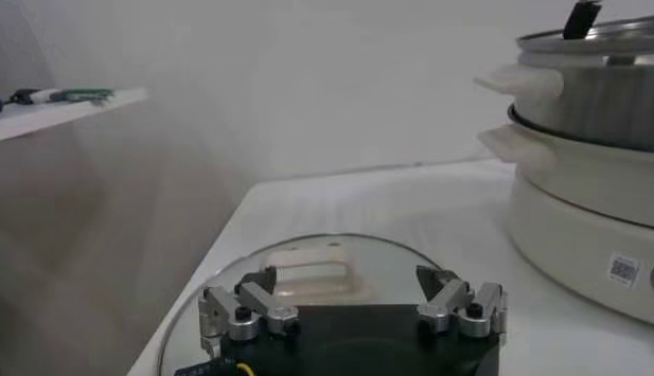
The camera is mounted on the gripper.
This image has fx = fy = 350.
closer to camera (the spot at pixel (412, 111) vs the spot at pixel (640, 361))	spot at pixel (640, 361)
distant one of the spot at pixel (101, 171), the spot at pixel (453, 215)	spot at pixel (101, 171)
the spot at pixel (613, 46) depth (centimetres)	23.0
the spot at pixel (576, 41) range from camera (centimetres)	25.1
